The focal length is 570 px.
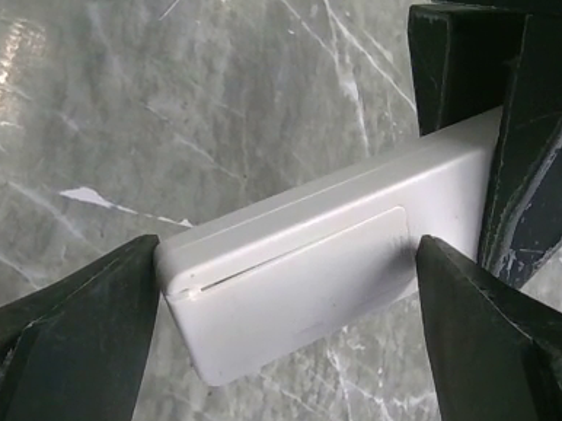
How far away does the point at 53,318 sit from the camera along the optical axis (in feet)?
0.305

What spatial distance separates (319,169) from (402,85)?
98 millimetres

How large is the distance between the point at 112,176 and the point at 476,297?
0.705ft

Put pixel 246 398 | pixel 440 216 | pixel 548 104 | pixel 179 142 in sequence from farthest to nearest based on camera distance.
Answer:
pixel 246 398 > pixel 179 142 > pixel 440 216 > pixel 548 104

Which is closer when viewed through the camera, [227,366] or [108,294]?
[108,294]

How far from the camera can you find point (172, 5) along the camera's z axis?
28.6 cm

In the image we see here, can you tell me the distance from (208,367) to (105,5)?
0.195m

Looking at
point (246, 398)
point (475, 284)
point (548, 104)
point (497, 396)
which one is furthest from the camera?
point (246, 398)

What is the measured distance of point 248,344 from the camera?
0.141 metres

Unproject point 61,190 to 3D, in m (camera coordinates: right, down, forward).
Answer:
(-0.099, -0.009, 0.264)

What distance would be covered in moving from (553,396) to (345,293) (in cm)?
8.2

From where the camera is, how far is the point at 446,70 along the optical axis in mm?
161

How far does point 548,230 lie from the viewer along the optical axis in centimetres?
15.6

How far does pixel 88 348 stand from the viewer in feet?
0.342

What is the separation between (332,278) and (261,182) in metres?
0.197

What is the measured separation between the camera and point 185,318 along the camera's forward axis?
0.130 metres

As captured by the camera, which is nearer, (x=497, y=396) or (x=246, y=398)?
(x=497, y=396)

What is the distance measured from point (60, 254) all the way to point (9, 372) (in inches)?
7.88

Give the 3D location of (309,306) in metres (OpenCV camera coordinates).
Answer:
(0.007, 0.024, 0.143)

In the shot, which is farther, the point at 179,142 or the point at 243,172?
the point at 243,172

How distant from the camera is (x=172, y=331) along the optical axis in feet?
1.015

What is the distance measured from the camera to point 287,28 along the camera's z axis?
13.11 inches

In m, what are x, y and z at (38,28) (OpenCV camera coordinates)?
(-0.105, -0.079, 0.249)
